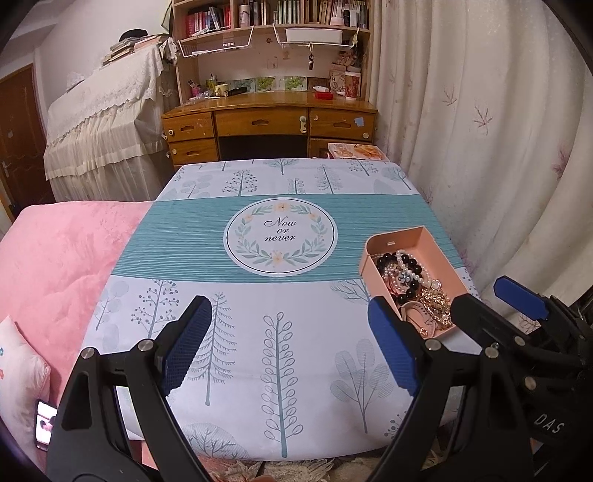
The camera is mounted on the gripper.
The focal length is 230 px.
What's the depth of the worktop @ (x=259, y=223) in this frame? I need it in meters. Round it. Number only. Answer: 0.44
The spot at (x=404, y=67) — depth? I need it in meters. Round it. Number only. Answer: 0.69
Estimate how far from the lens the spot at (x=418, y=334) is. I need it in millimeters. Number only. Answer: 77
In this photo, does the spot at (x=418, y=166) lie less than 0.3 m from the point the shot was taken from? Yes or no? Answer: no
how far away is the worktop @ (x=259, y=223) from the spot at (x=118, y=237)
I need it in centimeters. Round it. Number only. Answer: 53
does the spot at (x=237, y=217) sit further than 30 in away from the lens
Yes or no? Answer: no
